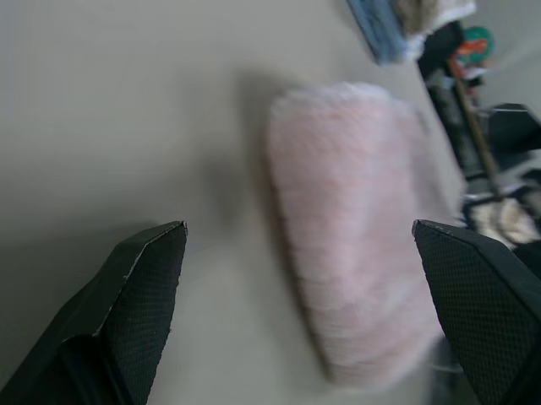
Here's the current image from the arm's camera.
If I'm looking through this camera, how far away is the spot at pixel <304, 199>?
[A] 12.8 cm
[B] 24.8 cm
[A] 12.8 cm
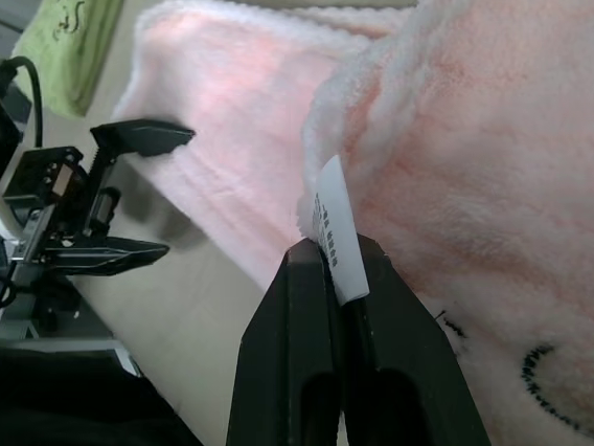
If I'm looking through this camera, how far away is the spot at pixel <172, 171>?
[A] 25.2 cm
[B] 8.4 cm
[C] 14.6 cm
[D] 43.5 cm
[A] 25.2 cm
